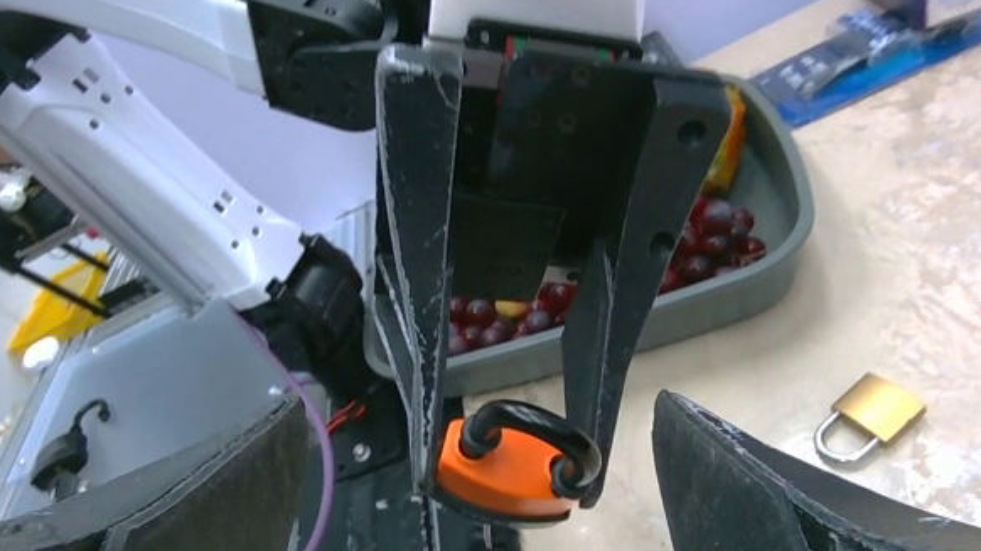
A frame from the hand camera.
[request] I'd like the distance from the camera to the small brass padlock @ <872, 411>. Use mm. Reply in plain English.
[reply] Roughly 373 millimetres.
[request] need to line the fingers up with the small brass padlock @ <872, 411>, which way, left or right? Reply in plain English.
[reply] That's right.
